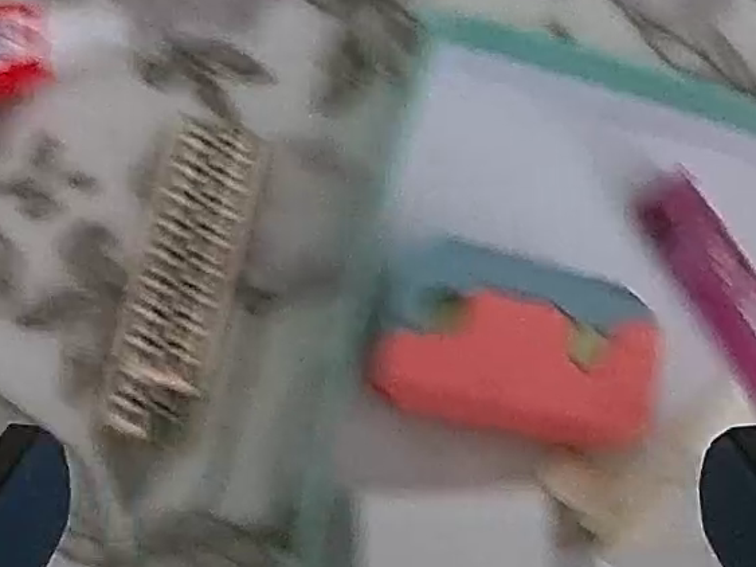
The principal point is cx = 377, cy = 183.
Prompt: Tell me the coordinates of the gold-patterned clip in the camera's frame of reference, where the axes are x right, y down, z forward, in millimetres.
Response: (-48, 24, 194)

